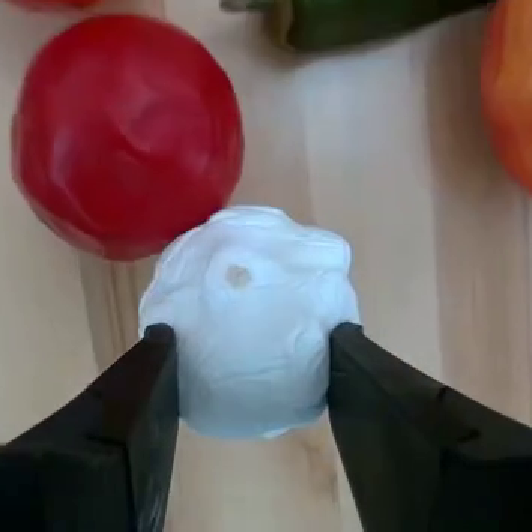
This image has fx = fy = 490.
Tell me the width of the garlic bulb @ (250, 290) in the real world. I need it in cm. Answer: About 4 centimetres.
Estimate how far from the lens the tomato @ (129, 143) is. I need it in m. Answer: About 0.12 metres.
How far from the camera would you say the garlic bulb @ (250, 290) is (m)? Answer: About 0.11 metres.
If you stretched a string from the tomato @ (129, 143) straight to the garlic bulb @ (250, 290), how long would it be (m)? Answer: About 0.05 metres.
